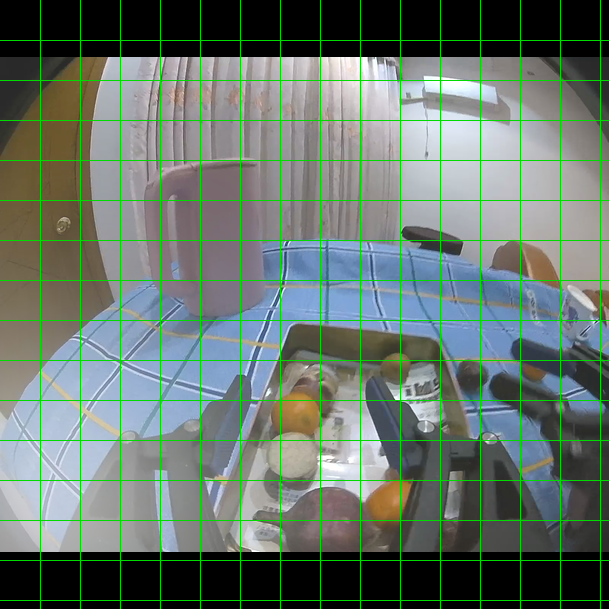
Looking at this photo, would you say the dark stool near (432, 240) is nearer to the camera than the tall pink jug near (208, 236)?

no

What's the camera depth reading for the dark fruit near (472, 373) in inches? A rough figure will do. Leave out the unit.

8

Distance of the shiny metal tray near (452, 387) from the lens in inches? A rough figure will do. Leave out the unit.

6

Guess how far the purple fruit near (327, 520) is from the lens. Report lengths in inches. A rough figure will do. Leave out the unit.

3

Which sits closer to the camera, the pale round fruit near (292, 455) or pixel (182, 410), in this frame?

pale round fruit near (292, 455)

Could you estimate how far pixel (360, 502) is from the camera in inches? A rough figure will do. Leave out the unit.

4

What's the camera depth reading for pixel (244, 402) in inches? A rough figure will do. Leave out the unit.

4

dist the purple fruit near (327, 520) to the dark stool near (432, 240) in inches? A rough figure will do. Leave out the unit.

86

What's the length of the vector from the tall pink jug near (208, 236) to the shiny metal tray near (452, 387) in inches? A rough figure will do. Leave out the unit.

12

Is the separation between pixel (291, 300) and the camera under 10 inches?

no

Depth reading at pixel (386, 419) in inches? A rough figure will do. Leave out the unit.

3

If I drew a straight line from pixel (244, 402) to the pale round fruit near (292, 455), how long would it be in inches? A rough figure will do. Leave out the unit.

2

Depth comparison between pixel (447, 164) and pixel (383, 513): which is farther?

pixel (447, 164)

